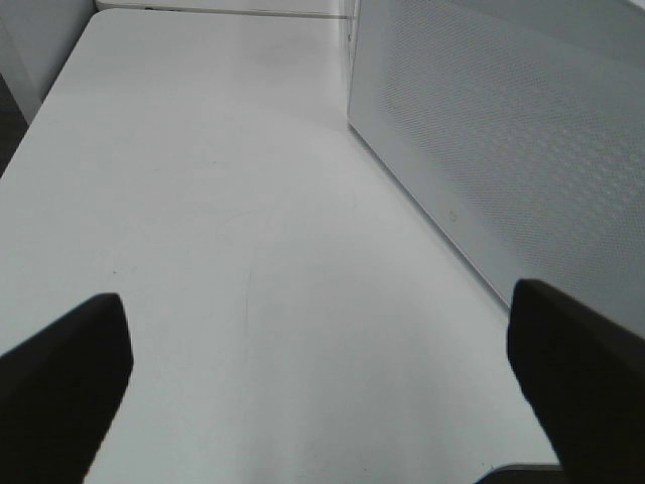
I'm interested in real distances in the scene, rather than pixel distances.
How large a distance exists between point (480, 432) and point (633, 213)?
0.180 metres

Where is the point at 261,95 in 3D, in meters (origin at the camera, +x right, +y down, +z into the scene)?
(-0.069, -0.146, 0.582)

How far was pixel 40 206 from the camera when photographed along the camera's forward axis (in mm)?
465

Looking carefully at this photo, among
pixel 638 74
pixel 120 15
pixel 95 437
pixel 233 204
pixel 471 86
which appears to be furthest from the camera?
pixel 120 15

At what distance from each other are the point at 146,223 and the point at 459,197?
27.9cm

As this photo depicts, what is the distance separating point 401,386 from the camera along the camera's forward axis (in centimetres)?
37.1

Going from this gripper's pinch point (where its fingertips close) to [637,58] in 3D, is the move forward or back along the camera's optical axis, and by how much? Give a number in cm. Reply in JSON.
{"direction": "forward", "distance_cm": 12.7}

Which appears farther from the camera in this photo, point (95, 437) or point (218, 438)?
point (218, 438)

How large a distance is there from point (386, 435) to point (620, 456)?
0.287m

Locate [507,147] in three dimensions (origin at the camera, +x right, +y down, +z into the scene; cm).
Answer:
(12.9, -5.0, 34.6)

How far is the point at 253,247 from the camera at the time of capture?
1.458ft

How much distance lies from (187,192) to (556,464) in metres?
0.376

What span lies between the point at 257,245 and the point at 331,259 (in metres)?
0.067

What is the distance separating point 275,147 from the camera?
528 millimetres

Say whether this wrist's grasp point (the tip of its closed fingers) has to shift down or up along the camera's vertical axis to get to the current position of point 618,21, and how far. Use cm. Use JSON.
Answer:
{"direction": "up", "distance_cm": 13.0}

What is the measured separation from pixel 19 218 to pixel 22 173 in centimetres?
5.8

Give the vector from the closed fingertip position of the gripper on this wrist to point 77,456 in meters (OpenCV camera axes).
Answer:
(-0.047, 0.014, -0.024)

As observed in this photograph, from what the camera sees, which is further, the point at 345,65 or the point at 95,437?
the point at 345,65

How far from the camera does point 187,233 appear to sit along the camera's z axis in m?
0.452

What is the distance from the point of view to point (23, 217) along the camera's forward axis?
0.457 metres

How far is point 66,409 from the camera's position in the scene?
9.3cm

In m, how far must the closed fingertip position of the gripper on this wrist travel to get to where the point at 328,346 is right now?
0.275

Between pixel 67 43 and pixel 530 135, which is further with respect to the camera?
pixel 67 43

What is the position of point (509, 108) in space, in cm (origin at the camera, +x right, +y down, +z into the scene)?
(12.6, -7.4, 33.3)

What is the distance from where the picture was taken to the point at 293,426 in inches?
13.78

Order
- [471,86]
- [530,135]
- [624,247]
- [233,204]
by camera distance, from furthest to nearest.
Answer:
[233,204], [471,86], [530,135], [624,247]

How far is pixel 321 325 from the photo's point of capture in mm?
399
